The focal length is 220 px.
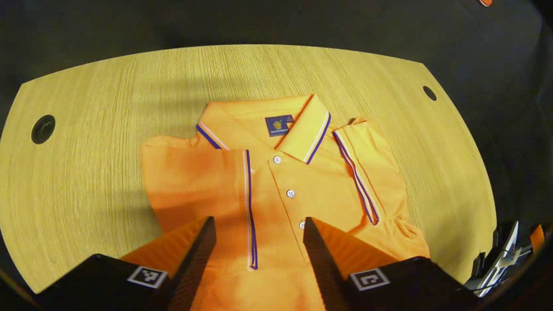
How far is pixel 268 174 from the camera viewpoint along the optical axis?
24.6 centimetres

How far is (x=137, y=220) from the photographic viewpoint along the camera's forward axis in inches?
7.55

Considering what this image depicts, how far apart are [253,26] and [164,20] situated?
6.46 inches

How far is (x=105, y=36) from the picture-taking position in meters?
0.23

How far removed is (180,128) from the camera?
0.25 meters

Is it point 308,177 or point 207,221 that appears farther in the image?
point 308,177

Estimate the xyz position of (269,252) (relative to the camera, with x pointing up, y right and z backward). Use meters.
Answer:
(-0.121, -0.005, -0.210)

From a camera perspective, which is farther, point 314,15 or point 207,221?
point 314,15

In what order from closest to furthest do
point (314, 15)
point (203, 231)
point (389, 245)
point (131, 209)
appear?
1. point (203, 231)
2. point (131, 209)
3. point (389, 245)
4. point (314, 15)

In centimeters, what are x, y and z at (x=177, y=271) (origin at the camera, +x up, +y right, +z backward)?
(-6.7, -4.7, -8.2)

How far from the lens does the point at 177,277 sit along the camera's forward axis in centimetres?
7.7

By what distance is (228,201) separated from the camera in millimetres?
222

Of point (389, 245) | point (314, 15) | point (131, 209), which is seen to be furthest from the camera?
point (314, 15)

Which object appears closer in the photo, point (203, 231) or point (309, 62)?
point (203, 231)

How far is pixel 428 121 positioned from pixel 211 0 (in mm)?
504

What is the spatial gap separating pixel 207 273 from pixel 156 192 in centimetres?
11.6

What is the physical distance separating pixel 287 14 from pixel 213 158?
12.15 inches

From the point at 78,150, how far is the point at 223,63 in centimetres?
27.9

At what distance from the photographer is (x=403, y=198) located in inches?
10.55

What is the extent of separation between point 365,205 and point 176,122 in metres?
0.27

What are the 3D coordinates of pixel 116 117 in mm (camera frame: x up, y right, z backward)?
(55, -224, -232)

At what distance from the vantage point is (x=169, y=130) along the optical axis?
24.5 cm

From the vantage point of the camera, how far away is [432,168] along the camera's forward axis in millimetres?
323
